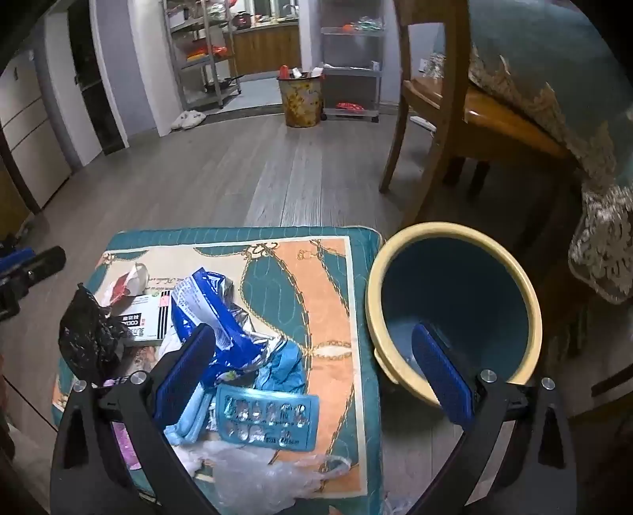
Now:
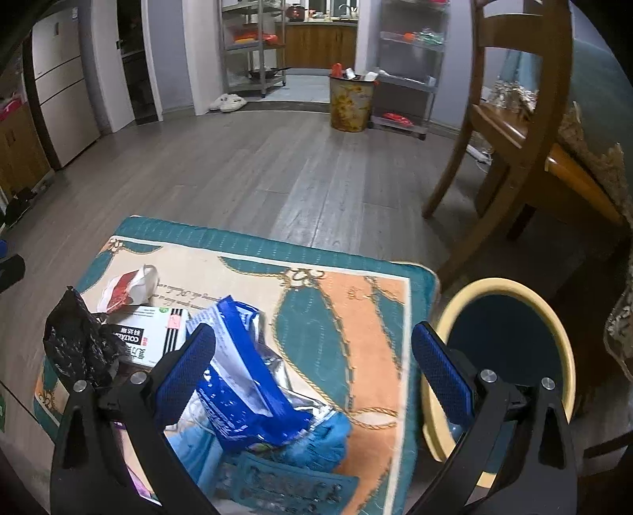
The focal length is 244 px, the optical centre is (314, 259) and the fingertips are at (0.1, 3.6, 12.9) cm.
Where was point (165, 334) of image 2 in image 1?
[158, 312]
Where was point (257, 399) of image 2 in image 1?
[225, 339]
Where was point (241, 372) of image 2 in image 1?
[212, 318]
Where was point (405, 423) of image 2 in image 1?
[359, 352]
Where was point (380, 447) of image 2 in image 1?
[340, 375]
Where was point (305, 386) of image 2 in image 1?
[268, 330]
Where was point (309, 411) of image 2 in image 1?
[265, 343]
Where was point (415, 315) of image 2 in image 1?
[356, 264]
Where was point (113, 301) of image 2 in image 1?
[114, 296]
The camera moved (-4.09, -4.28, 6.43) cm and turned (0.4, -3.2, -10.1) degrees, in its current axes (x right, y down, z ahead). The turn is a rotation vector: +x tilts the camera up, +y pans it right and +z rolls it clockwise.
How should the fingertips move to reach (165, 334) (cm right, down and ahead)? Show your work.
Match in image 1: (158, 312)
Lens distortion: too large to triangulate
Depth by eye ≈ 21.4 cm
Right of the camera ≈ -15.7 cm
Down from the camera ≈ 7.9 cm
From the fingertips = (right, down, depth) - fingertips = (-15.7, 7.9, 21.4) - (0.1, 3.6, 12.9) = (-15.8, 4.3, 8.5) cm
If I closed now, would that point be between the fingertips? no
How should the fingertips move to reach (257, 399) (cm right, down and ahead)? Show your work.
Match in image 1: (225, 339)
Lens distortion: too large to triangulate
Depth by eye ≈ 16.0 cm
Right of the camera ≈ -4.3 cm
Down from the camera ≈ 10.7 cm
From the fingertips = (right, down, depth) - fingertips = (-4.3, 10.7, 16.0) - (0.1, 3.6, 12.9) = (-4.4, 7.1, 3.1) cm
If I closed now, would that point be between the fingertips? no
